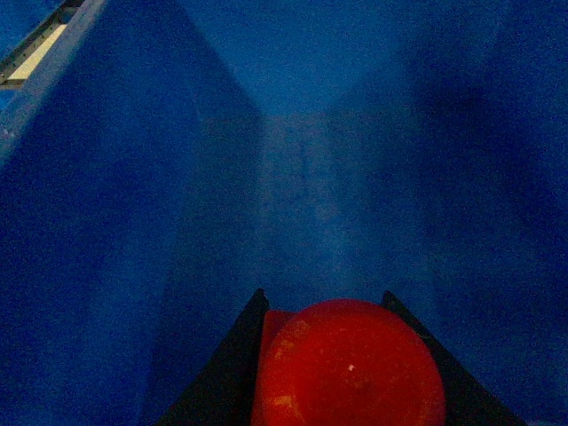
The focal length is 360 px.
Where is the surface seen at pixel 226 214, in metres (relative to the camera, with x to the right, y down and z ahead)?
(-0.061, -0.005, 0.338)

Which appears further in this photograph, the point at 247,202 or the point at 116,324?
the point at 247,202

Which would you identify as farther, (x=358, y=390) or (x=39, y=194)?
(x=39, y=194)

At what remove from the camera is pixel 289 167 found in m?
0.367

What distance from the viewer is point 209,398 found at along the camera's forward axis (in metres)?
0.060

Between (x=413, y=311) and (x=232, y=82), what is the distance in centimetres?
28.8

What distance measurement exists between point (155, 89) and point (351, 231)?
0.208 meters

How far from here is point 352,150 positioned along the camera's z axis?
14.80 inches

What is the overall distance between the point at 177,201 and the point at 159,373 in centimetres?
15.0

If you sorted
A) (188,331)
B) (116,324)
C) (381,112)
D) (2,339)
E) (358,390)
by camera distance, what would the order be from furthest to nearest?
(381,112) > (188,331) > (116,324) > (2,339) > (358,390)

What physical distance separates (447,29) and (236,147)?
0.240m

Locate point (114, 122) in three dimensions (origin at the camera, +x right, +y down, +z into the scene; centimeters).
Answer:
(-11.9, -6.5, 23.7)

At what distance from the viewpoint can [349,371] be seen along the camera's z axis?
6.1cm

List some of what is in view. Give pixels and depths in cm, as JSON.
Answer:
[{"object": "red block", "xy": [351, 367], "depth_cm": 6.1}]

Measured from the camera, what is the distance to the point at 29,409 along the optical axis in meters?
0.159

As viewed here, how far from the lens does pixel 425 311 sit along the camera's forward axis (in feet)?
0.901

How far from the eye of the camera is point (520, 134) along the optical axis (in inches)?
12.56

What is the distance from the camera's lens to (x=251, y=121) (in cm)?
40.7
